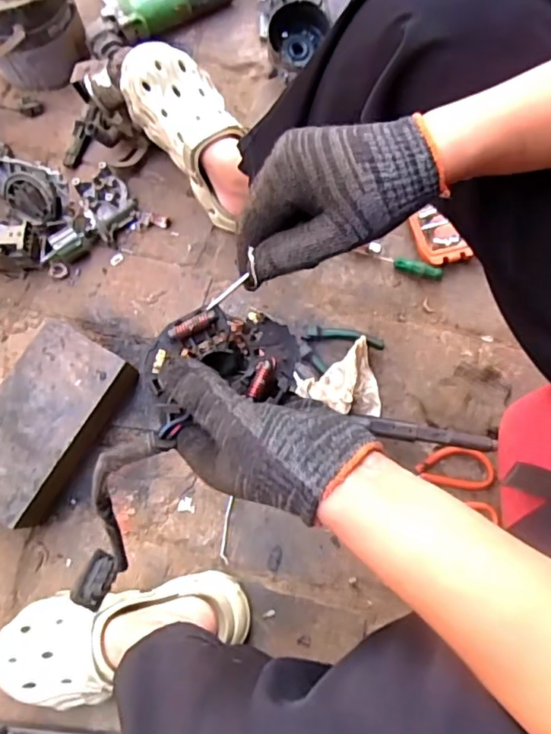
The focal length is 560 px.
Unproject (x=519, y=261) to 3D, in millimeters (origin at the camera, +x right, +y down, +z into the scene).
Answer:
(196, -85, 432)

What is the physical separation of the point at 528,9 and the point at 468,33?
0.148 ft

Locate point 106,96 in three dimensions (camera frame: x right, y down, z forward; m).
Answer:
(-0.212, -0.342, 0.693)

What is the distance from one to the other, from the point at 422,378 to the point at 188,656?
0.44 m

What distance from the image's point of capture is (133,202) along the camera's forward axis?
785mm

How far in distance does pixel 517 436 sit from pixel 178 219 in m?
0.53

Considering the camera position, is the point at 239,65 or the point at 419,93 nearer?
the point at 419,93

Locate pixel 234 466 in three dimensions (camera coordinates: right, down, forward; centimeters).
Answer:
(-2.2, 5.3, 31.8)

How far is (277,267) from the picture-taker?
0.33 meters

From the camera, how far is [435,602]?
0.968ft

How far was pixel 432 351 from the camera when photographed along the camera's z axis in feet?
2.52

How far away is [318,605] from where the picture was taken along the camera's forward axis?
70.5 cm

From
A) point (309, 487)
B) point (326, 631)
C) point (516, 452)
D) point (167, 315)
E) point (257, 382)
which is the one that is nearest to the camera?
point (309, 487)

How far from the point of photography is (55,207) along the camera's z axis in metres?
0.76

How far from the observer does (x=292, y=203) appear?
31.3 cm

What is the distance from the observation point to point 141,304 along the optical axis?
2.549 ft

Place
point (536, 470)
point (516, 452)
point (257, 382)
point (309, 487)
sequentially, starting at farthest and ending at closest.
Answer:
point (516, 452) > point (536, 470) > point (257, 382) > point (309, 487)

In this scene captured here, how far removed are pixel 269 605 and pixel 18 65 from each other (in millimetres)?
795

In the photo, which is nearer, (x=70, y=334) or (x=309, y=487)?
(x=309, y=487)

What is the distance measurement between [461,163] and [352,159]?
63 mm

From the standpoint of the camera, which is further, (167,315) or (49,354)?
(167,315)

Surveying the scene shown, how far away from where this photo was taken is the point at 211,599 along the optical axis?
66.0 cm

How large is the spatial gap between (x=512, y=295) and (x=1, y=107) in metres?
0.78
